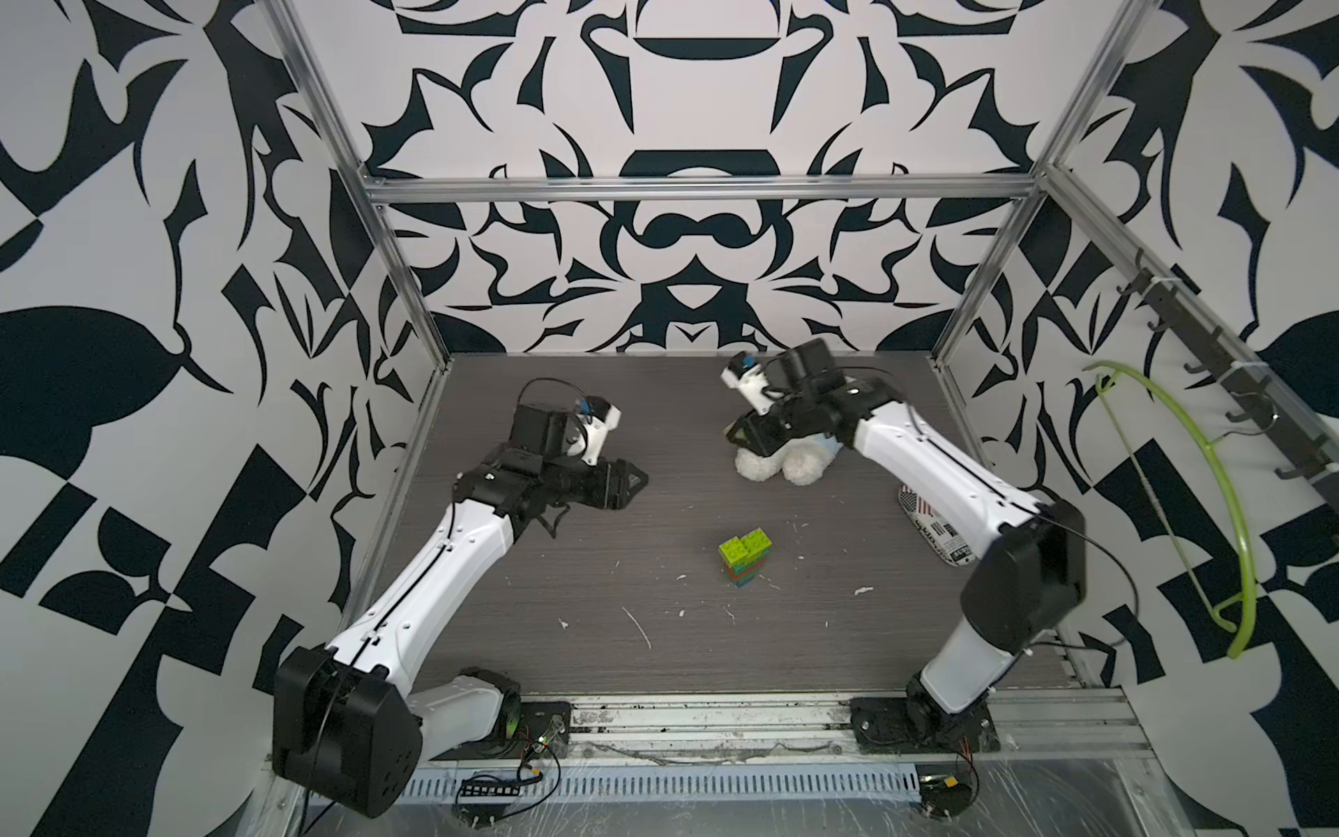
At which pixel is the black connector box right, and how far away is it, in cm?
(942, 798), 72.8 cm
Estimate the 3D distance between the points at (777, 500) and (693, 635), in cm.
29.6
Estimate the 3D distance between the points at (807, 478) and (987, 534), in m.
0.428
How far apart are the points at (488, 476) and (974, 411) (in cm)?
104.7
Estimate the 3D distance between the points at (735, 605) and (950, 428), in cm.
62.4
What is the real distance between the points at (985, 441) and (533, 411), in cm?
98.4
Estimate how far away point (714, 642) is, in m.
0.836
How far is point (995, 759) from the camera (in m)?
0.733
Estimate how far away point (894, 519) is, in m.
0.972
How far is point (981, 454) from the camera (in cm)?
112.6
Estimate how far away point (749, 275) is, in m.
1.118
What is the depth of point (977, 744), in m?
0.737
